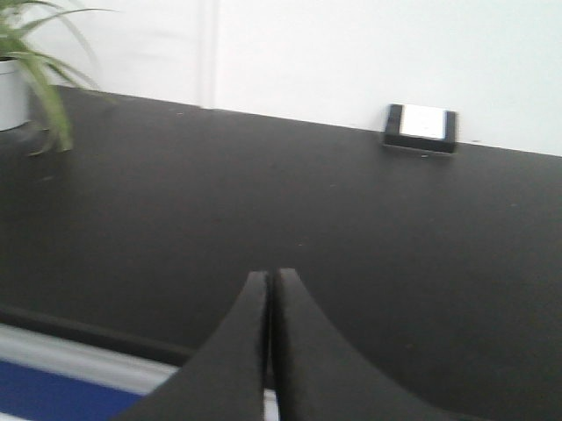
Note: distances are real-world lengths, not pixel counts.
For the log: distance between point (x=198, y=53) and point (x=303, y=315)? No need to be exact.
About 1028 millimetres, straight-line.
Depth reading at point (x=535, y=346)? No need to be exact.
Approximately 426 millimetres.
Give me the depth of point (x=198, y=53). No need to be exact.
Maybe 1039 millimetres.
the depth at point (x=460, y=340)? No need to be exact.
Depth: 426 millimetres.
